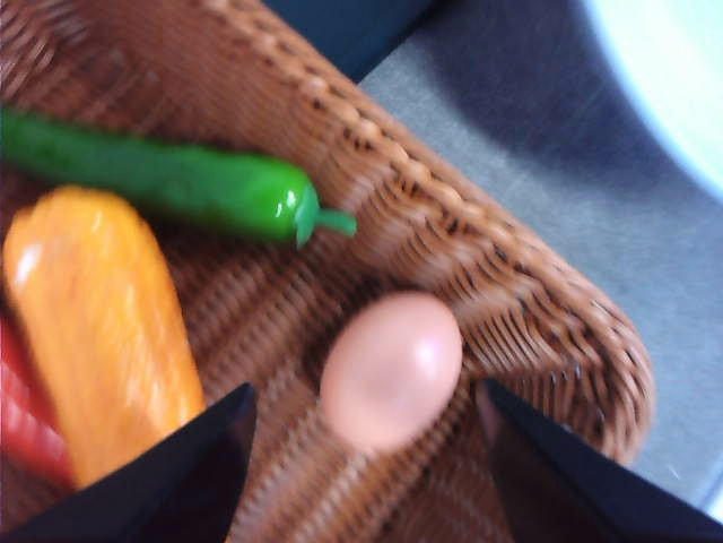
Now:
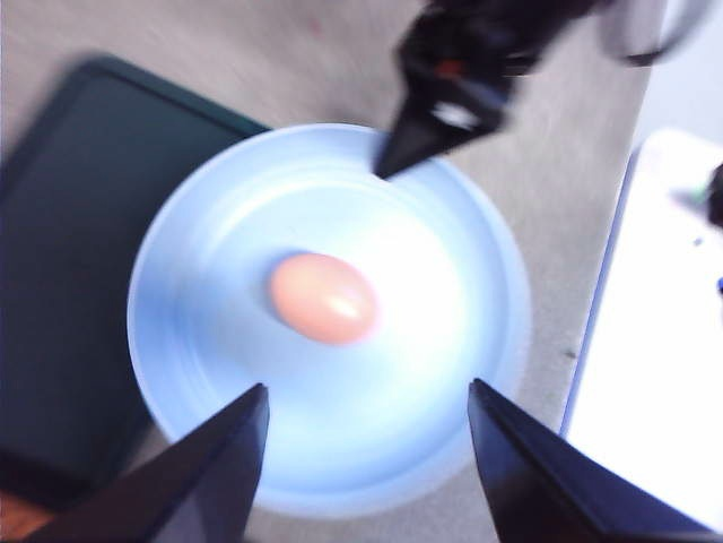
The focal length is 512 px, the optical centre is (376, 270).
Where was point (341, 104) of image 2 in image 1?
out of view
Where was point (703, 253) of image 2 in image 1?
out of view
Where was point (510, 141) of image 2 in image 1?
out of view
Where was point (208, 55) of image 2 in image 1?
out of view
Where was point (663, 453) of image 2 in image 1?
out of view
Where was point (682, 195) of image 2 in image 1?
out of view
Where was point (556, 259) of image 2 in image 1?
out of view
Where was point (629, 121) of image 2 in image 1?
out of view
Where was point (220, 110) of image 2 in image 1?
out of view
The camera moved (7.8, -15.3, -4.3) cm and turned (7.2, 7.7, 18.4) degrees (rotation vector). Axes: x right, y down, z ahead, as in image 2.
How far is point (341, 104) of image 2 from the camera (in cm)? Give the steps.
In image 1: out of view, so can't triangulate
Depth by eye ~ 37.5 cm
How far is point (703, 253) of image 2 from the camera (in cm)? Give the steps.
In image 1: out of view, so can't triangulate
Depth by eye ~ 37.0 cm
